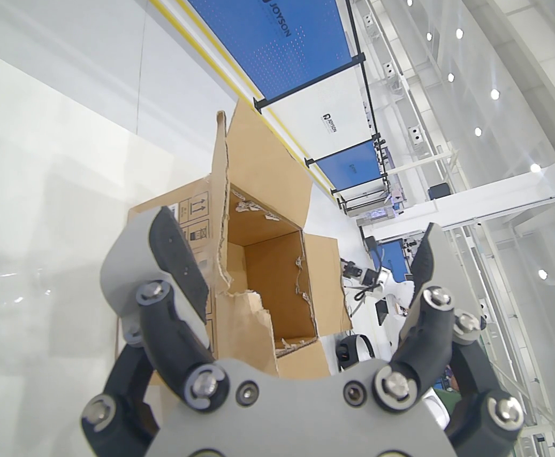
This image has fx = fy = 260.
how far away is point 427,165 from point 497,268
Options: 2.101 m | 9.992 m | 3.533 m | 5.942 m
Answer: 3.533 m
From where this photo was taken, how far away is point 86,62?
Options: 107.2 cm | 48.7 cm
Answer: 107.2 cm
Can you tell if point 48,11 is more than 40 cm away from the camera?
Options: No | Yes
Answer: Yes
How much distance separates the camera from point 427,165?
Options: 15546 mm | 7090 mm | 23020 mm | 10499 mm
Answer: 7090 mm
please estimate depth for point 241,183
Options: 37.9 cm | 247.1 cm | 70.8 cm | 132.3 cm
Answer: 37.9 cm
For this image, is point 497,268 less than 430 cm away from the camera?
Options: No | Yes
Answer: No
